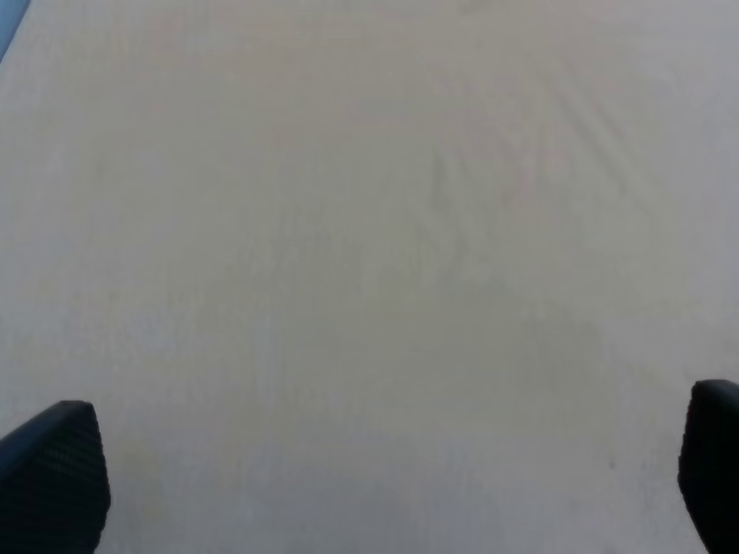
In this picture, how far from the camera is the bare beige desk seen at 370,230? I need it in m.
About 0.439 meters.
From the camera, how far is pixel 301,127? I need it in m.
About 0.483 meters.
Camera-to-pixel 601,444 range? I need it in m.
About 0.373 meters.
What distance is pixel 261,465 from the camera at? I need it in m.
About 0.357 meters.
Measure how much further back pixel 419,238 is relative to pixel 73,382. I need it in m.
About 0.063 meters.
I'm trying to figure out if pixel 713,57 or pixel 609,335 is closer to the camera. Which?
Pixel 609,335.
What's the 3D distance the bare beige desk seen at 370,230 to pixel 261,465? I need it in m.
About 0.159 meters.
